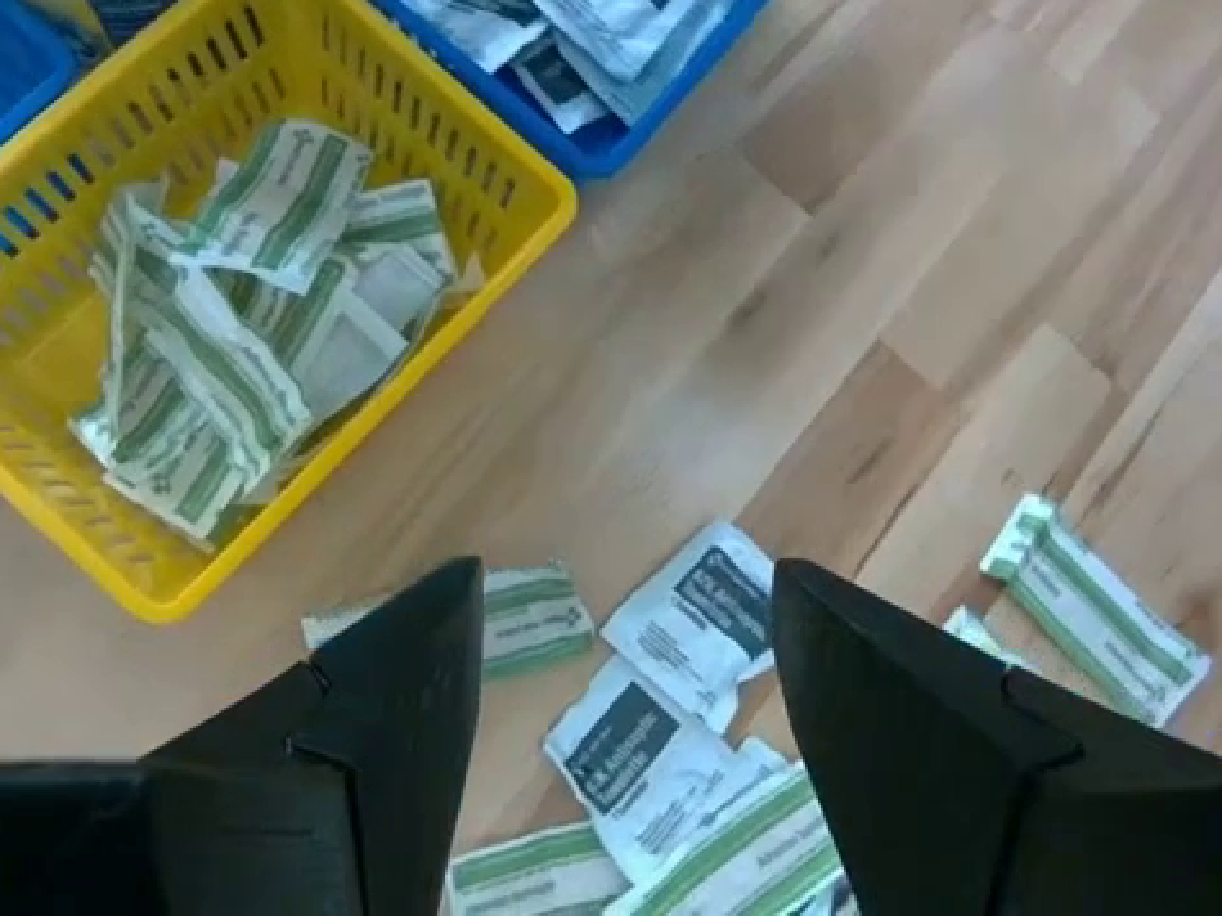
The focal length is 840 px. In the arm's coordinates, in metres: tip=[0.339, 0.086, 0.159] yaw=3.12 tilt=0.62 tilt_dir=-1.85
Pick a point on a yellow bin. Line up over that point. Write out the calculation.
Yellow bin: pixel (214, 325)
Spot straight below the gripper: (502, 644)
Gap right in the image ~ -0.082 m
Gap up in the image ~ 0.080 m
Image right, in the arm's axes = (cos(yaw), sin(yaw)) = (cos(3.12), sin(3.12)) = (-1.000, 0.022)
Image up, in the arm's axes = (-sin(yaw), cos(yaw)) = (-0.022, -1.000)
Move = gap right * image right + gap up * image up = -0.082 * (-1.000, 0.022) + 0.080 * (-0.022, -1.000) = (0.080, -0.082) m
Target = tip + move = (0.339, 0.086) + (0.080, -0.082) = (0.419, 0.004) m
Distance to move = sqrt(0.080**2 + (-0.082)**2) = 0.115 m
Lined up before the move (within 0.02 m)? 0.115 >= 0.02, so no
